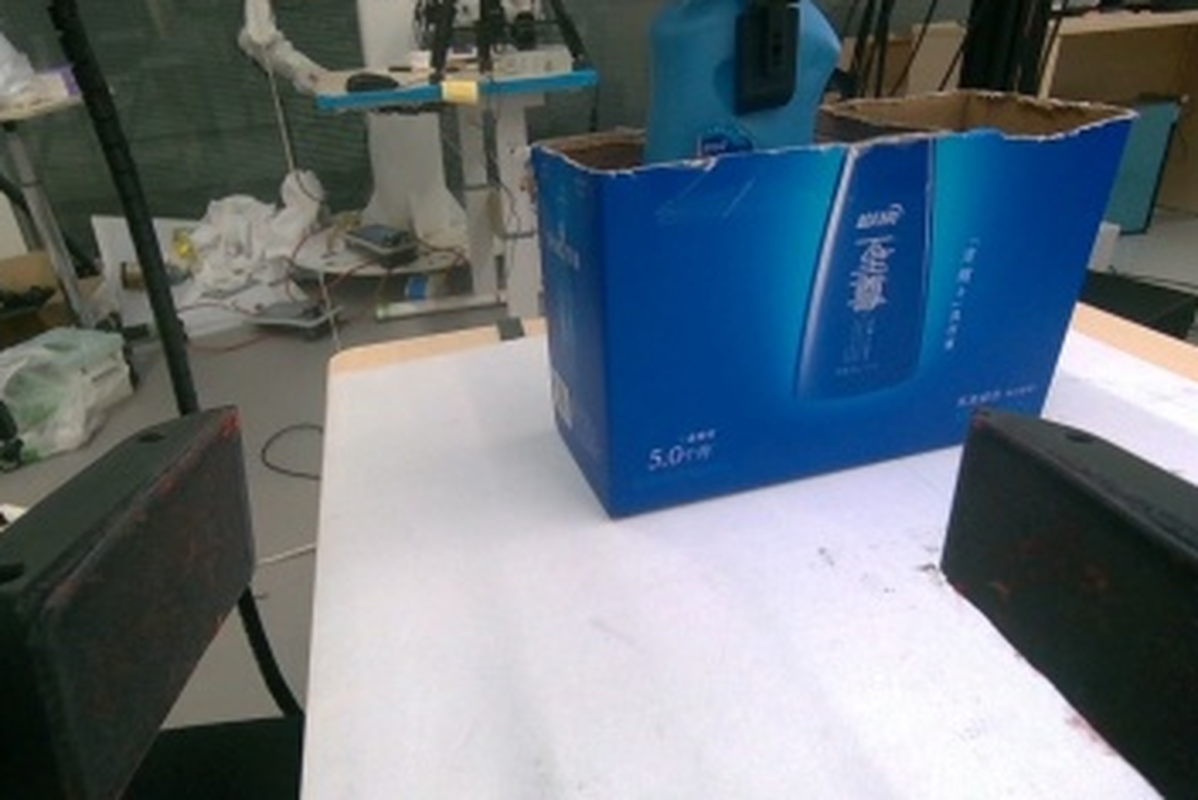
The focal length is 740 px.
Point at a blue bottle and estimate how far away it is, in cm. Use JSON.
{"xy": [716, 35], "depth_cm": 38.0}
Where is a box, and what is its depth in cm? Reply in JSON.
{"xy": [811, 297], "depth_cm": 41.1}
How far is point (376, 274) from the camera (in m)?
3.398
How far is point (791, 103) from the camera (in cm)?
39.3
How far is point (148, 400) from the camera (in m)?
2.770
